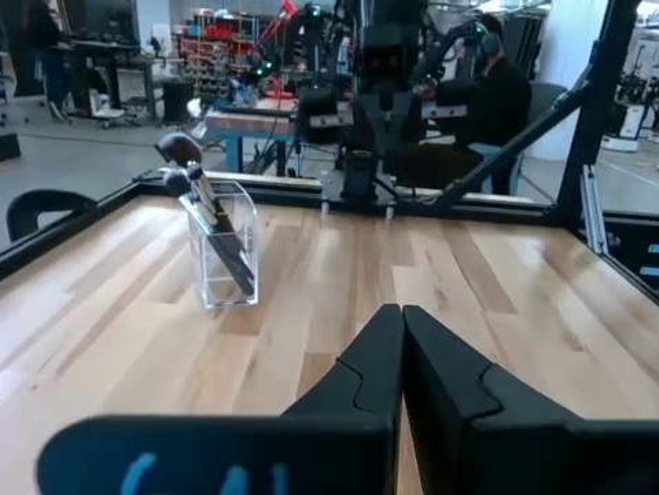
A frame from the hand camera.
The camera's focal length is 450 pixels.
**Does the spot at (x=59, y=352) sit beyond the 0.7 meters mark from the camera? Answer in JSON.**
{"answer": false}

